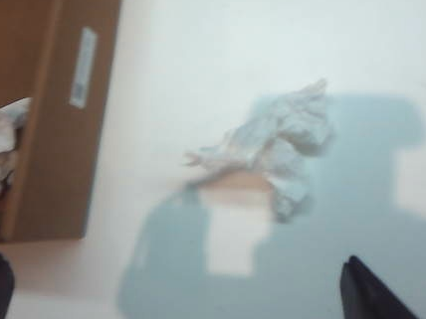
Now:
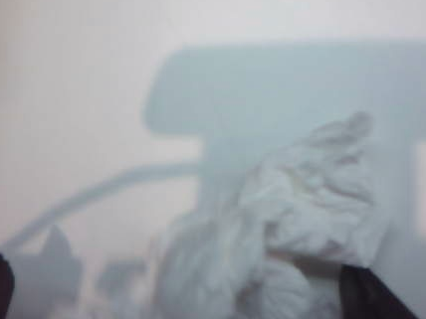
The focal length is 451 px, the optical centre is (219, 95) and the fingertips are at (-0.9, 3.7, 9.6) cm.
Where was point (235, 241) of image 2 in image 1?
[265, 122]
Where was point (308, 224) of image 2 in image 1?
[295, 122]
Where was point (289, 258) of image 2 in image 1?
[286, 138]
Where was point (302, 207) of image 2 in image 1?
[293, 117]
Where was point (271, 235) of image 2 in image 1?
[280, 125]
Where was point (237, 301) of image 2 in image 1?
[264, 147]
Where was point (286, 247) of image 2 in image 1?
[285, 131]
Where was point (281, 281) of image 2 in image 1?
[282, 146]
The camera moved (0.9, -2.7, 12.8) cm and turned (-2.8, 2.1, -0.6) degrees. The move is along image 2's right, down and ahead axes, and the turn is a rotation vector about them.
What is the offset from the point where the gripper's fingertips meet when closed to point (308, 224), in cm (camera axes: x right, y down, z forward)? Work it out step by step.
In image 1: (295, 122)
Lens distortion: small
Without the rotation = (295, 122) rotated by (2.8, -2.1, 0.6) degrees = (278, 101)
Disparity in y = 101 - 224 = -123 px
Pixels from centre = 101 - 95 = 6 px
Depth = (focal length * move down - pixels from centre * move ahead) / disparity = (451 * (-2.7) - 6 * 12.8) / (-123) = (-1217.7 - 76.8) / (-123) = -1294.5 / (-123) = 10.5 cm
Right of the camera = (x - centre x) * depth / focal length = (308 - 219) * 10.5 / 451 = 2.1 cm
Down from the camera = (y - centre y) * depth / focal length = (224 - 95) * 10.5 / 451 = 3.0 cm
Offset = (right, down, depth) - fingertips = (2.1, 3.0, 10.5) - (-0.9, 3.7, 9.6) = (3.0, -0.7, 0.9) cm
Between the fingers? maybe
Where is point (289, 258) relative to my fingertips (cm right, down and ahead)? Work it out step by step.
In image 1: (286, 138)
Lens distortion: small
Without the rotation = (286, 138) rotated by (2.8, -2.1, 0.6) degrees = (269, 116)
Disparity in y = 116 - 258 = -142 px
Pixels from centre = 116 - 95 = 21 px
Depth = (focal length * move down - pixels from centre * move ahead) / disparity = (451 * (-2.7) - 21 * 12.8) / (-142) = (-1217.7 - 268.8) / (-142) = -1486.5 / (-142) = 10.5 cm
Right of the camera = (x - centre x) * depth / focal length = (289 - 219) * 10.5 / 451 = 1.6 cm
Down from the camera = (y - centre y) * depth / focal length = (258 - 95) * 10.5 / 451 = 3.8 cm
Offset = (right, down, depth) - fingertips = (1.6, 3.8, 10.5) - (-0.9, 3.7, 9.6) = (2.5, 0.1, 0.9) cm
Between the fingers? maybe
